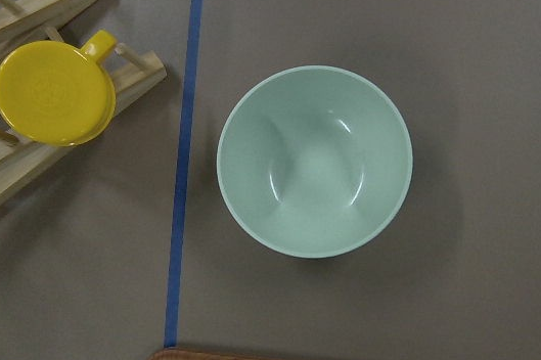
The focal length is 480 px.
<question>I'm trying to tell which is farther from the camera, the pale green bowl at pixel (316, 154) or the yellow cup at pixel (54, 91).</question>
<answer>It's the pale green bowl.</answer>
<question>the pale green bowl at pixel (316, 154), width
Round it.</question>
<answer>I'd estimate 13 cm.</answer>
